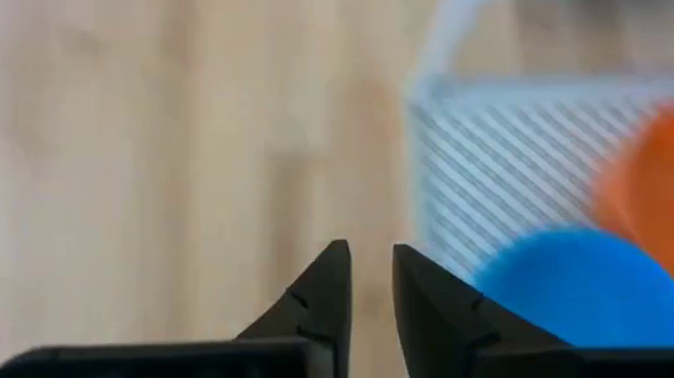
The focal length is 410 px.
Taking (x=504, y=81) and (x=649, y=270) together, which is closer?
(x=649, y=270)

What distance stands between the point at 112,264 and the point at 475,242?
22.8 centimetres

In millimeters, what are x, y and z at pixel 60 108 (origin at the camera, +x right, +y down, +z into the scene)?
(-182, -53, 269)

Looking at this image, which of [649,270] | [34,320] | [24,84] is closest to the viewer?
[649,270]

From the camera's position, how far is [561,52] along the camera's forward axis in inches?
11.28

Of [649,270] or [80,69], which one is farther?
[80,69]

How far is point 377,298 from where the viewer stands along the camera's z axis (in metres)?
0.256

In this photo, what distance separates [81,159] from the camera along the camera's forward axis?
0.264m

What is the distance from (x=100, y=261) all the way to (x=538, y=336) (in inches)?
10.35

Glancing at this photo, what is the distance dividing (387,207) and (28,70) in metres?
0.256

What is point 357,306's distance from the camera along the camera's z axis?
0.255 metres

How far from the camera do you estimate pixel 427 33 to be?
286 millimetres

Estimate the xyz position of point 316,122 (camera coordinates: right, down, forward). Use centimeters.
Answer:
(-1.3, -4.4, 27.3)

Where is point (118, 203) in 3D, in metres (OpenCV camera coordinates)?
(-0.139, 0.009, 0.260)

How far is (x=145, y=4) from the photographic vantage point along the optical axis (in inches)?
11.15

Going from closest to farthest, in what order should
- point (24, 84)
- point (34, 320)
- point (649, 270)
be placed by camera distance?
point (649, 270) < point (34, 320) < point (24, 84)

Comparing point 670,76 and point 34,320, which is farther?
point 670,76

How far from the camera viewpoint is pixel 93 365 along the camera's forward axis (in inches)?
1.40

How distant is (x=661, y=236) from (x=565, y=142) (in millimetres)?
78

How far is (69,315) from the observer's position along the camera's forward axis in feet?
0.815

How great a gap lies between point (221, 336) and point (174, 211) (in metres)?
0.083

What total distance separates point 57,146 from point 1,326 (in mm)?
114

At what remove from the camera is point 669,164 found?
25.5 centimetres
